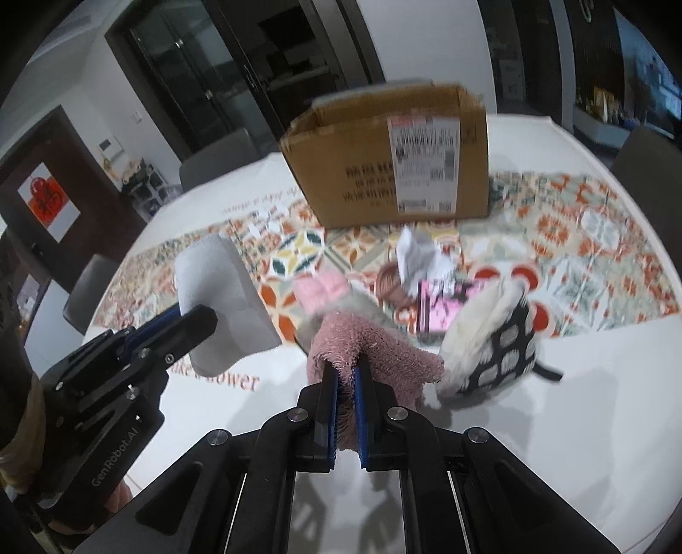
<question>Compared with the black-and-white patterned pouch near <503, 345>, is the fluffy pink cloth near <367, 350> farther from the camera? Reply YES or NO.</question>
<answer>NO</answer>
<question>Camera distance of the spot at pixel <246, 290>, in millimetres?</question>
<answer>138 mm</answer>
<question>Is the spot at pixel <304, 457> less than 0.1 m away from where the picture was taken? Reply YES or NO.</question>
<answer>YES</answer>
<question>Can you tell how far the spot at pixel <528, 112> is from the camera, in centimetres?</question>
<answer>188.6 cm</answer>
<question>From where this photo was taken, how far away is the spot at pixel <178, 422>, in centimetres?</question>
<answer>27.3 cm</answer>
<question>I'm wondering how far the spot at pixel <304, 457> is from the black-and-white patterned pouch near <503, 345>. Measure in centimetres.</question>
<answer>16.3 cm</answer>
